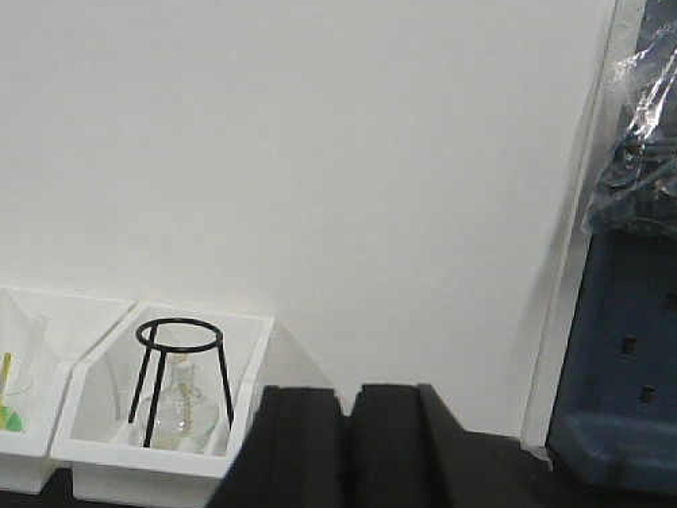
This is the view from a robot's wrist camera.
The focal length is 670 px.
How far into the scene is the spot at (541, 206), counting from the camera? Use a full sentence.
From the lens, the spot at (541, 206) is about 75 cm away.

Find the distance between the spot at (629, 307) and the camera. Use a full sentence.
The distance between the lens and the spot at (629, 307) is 74 cm.

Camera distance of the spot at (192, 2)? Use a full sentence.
In camera coordinates, the spot at (192, 2) has a depth of 69 cm.

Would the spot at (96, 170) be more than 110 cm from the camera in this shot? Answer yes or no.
No.

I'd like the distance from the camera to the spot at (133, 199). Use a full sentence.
The estimated depth of the spot at (133, 199) from the camera is 75 cm.

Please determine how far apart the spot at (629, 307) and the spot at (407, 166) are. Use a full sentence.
The spot at (629, 307) and the spot at (407, 166) are 29 cm apart.

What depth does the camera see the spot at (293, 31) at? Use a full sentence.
Looking through the camera, the spot at (293, 31) is about 70 cm away.

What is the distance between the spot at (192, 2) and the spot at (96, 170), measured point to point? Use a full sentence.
From the spot at (192, 2) to the spot at (96, 170) it is 21 cm.

